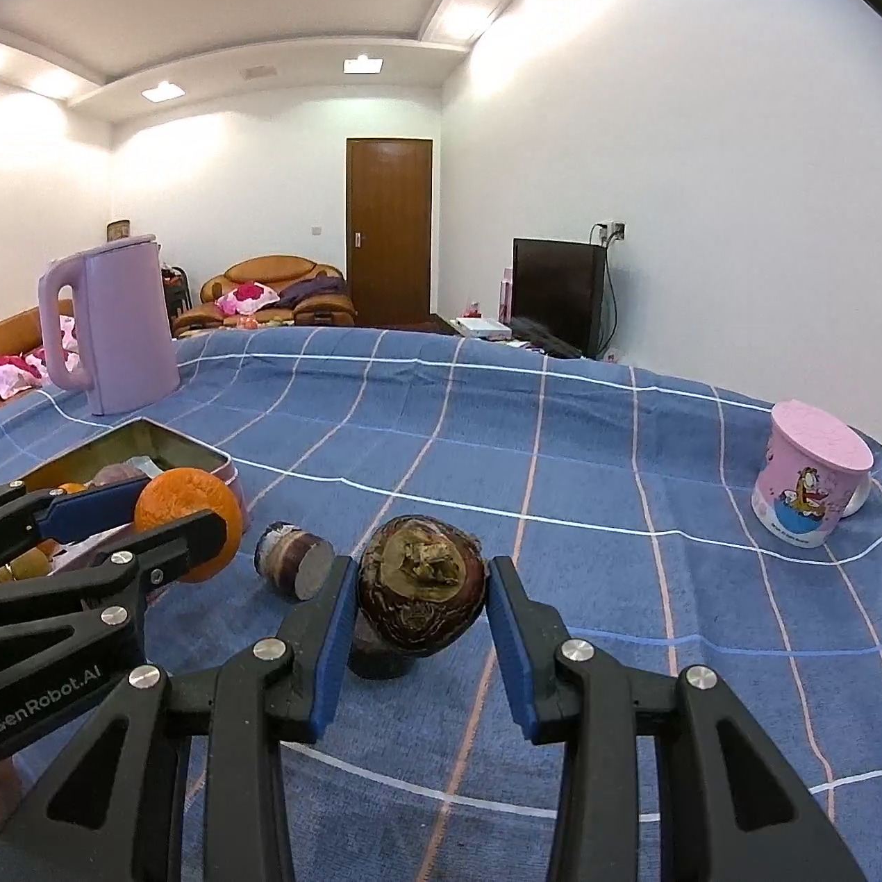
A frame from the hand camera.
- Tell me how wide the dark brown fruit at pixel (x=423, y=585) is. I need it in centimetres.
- 3.6 cm
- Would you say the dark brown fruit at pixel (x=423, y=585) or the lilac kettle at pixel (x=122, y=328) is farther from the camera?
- the lilac kettle
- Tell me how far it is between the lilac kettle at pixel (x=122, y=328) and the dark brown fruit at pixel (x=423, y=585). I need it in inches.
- 19.7 in
